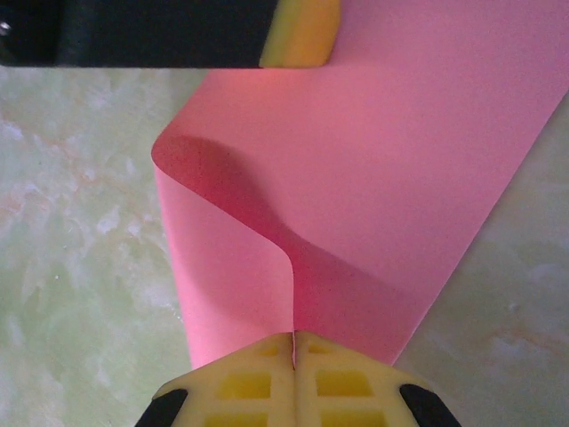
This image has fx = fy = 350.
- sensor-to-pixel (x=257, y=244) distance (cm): 10.6
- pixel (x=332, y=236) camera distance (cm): 9.8
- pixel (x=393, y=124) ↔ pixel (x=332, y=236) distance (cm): 3.4
